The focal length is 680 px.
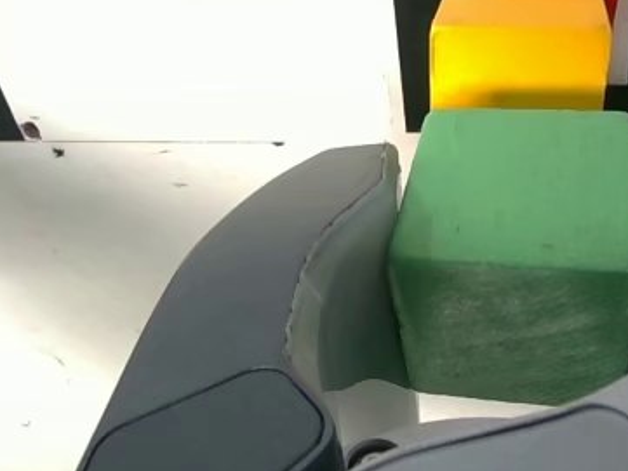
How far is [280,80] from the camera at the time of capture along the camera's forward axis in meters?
0.26

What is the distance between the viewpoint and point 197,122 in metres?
0.28

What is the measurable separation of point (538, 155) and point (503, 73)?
0.04m

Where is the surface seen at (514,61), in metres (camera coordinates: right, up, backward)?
(0.044, 0.038, -0.145)

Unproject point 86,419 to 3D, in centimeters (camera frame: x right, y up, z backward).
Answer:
(-13.5, -11.0, -42.8)

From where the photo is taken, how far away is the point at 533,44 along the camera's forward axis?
14.1 cm

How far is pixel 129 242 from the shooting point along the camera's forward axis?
1.085ft

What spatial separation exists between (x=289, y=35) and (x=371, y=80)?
34 mm

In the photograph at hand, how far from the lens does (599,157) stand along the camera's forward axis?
0.359 feet

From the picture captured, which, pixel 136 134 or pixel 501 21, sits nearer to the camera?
pixel 501 21

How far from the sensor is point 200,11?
0.25 meters

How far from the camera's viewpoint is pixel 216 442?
0.232 feet

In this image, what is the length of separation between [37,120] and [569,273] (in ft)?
0.86

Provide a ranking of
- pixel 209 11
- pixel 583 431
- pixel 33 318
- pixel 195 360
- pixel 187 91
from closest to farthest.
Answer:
pixel 583 431
pixel 195 360
pixel 209 11
pixel 187 91
pixel 33 318

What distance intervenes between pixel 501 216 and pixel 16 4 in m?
0.23

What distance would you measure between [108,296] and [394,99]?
0.19 meters

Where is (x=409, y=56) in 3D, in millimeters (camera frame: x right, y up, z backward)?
(34, 64, -239)

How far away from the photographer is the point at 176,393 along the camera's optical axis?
77mm

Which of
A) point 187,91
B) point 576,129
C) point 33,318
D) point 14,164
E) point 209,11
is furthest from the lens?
point 33,318

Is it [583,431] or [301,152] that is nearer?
[583,431]

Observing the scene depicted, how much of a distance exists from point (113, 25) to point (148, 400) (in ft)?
0.72

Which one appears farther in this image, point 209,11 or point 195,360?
point 209,11

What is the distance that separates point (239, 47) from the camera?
0.26 m
